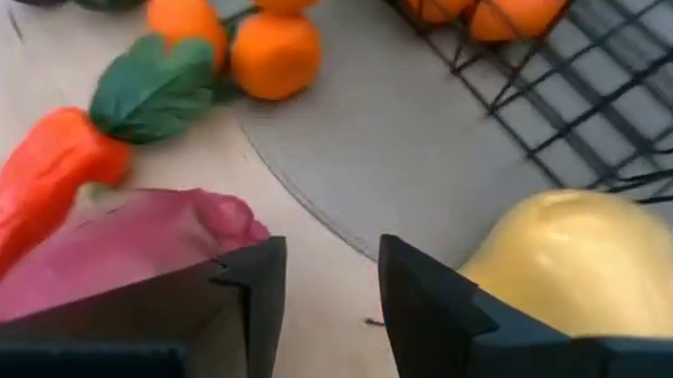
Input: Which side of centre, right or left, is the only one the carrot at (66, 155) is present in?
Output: left
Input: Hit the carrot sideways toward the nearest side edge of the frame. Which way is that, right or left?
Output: left
